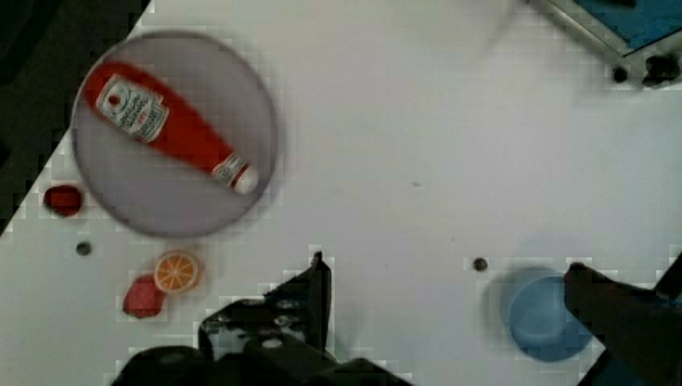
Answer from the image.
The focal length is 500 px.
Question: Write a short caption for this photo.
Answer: Tabletop with toy food and dishes

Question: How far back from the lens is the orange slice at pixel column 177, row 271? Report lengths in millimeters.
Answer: 549 millimeters

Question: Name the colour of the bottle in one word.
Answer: Red

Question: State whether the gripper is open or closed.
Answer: Open

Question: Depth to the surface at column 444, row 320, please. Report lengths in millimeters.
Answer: 599 millimeters

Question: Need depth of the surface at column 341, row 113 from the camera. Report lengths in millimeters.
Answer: 613 millimeters

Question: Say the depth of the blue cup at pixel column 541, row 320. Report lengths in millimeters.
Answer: 590 millimeters

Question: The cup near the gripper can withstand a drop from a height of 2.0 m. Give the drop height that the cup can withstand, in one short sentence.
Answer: The cup can withstand a drop from 2.0 m.

